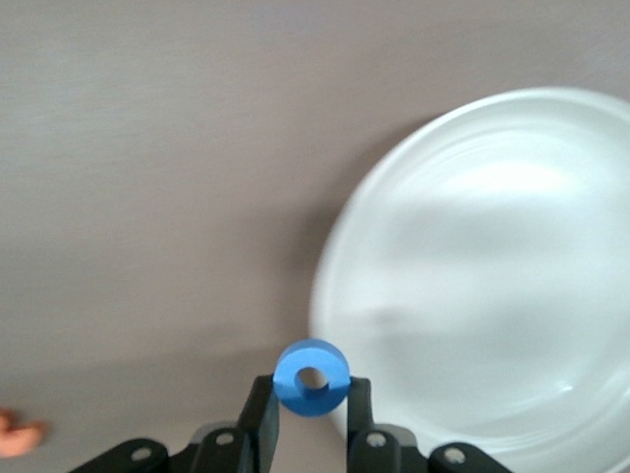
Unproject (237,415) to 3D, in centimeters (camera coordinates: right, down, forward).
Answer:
(-3.8, 8.9, 23.1)

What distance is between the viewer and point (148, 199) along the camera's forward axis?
0.700ft

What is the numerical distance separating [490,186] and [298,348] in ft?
0.416

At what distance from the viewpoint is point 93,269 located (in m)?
0.217

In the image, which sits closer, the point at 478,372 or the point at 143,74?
the point at 143,74

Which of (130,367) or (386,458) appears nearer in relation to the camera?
(386,458)

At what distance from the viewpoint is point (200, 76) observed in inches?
8.13

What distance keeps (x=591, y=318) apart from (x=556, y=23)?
14.8cm

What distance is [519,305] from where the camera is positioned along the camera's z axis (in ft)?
0.739

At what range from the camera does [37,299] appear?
21.8 centimetres

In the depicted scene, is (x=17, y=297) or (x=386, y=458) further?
(x=17, y=297)

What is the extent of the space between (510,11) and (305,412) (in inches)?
7.72

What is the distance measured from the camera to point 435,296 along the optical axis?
222mm

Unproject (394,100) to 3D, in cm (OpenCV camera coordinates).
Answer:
(3.7, -6.3, 21.1)

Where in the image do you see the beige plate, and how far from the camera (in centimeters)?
(603,167), 21.0 centimeters

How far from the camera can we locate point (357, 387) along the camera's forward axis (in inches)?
5.79

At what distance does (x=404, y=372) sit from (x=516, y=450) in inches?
2.97

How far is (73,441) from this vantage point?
229 mm
